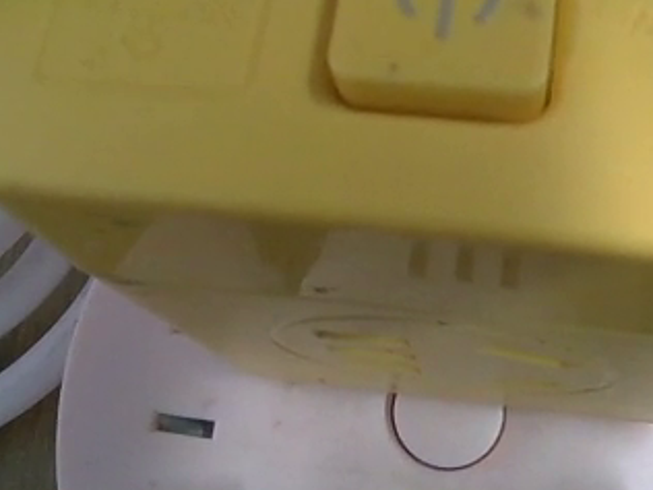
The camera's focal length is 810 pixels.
From the camera's point of view, is the spot at pixel (x=319, y=441) or the spot at pixel (x=79, y=112) farther away?
Answer:
The spot at pixel (x=319, y=441).
Straight-line distance, the spot at pixel (x=21, y=267) to the spot at pixel (x=79, y=112)?
Answer:
Approx. 96 mm.
Please compare the spot at pixel (x=32, y=466) and the spot at pixel (x=63, y=154) and say which is nearer to the camera.
Answer:
The spot at pixel (x=63, y=154).
What depth does the camera see the spot at pixel (x=17, y=414) at?
Answer:
Approx. 138 mm.
